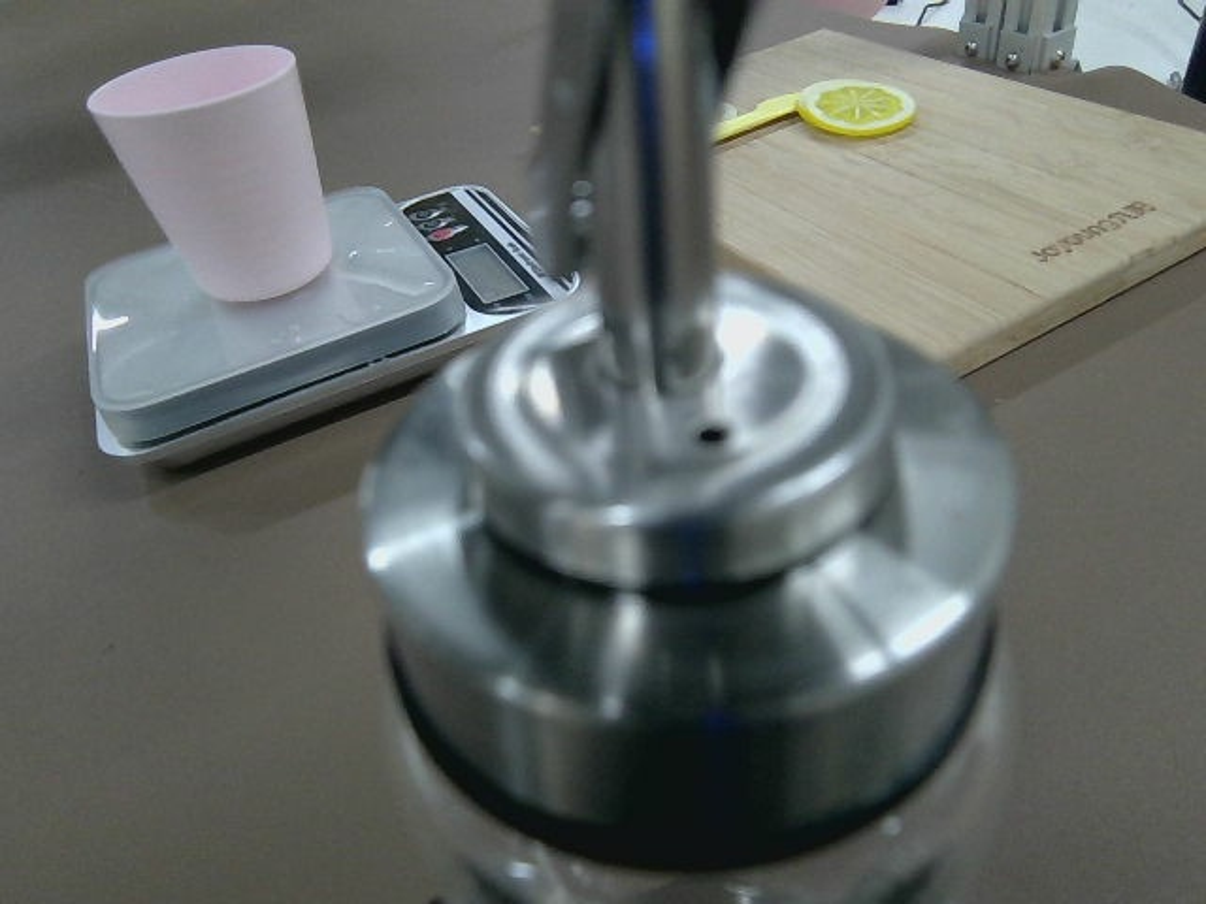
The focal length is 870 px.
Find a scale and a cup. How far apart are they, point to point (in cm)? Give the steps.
Scale: at (195, 375), depth ~ 33.0 cm
Cup: at (208, 127), depth ~ 30.5 cm
Gap in the image plane ~ 8.7 cm
Depth gap = 33.0 - 30.5 = 2.5 cm
Total distance = sqrt(gap in the image plane**2 + depth gap**2) = sqrt(8.7**2 + 2.5**2) = 9.1 cm
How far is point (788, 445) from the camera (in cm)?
14.6
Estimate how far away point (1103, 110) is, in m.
0.459
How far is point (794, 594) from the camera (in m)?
0.151
